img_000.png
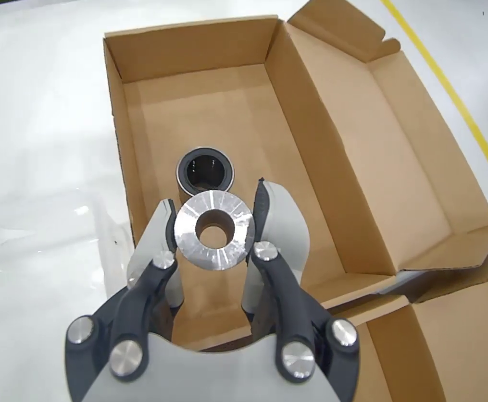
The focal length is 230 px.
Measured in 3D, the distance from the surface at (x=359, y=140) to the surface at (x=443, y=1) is 2.393 m.
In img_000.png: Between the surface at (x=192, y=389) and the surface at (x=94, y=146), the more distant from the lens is the surface at (x=94, y=146).
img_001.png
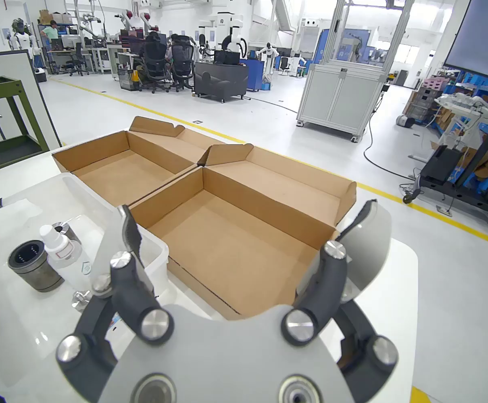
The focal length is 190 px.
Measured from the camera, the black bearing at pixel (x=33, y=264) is 0.245 m away.
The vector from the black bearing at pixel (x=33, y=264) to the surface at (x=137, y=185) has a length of 0.274 m.
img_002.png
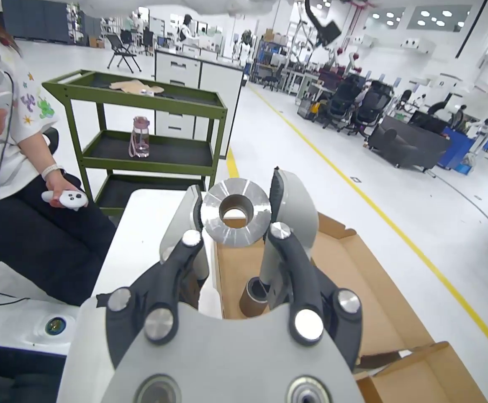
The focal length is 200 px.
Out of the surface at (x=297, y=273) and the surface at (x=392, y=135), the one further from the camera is the surface at (x=392, y=135).
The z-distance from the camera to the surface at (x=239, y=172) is 1.884 m.
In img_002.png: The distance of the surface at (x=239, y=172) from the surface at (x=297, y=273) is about 1.834 m.
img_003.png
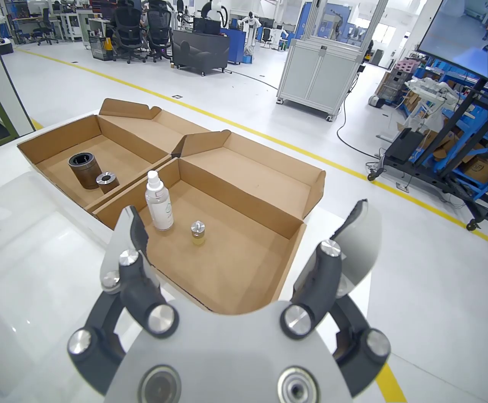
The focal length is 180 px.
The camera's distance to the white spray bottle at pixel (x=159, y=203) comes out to 0.319 m.
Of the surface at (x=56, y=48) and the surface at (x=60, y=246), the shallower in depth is the surface at (x=60, y=246).
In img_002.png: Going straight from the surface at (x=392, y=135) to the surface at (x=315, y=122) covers 1.431 m.
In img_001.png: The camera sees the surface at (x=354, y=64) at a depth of 2.030 m.
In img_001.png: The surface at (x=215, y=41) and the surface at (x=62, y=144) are 2.915 m apart.
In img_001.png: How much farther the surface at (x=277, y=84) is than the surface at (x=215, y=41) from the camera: 1.883 m.
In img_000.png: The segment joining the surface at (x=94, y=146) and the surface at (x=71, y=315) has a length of 0.186 m.
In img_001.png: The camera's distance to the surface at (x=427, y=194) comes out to 1.726 m.
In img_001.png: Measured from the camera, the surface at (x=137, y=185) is 0.486 m away.
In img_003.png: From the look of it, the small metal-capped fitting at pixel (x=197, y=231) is 0.337 m from the camera.
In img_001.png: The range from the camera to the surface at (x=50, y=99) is 2.713 m.
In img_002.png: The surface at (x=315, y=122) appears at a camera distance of 3.792 m.
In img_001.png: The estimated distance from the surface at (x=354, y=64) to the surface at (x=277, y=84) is 3.390 m.
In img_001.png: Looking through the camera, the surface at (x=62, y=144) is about 1.702 m away.
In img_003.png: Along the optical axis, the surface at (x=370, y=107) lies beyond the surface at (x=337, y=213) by 1.906 m.
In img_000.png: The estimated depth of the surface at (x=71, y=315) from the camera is 0.207 m.
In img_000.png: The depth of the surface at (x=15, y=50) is 0.274 m.
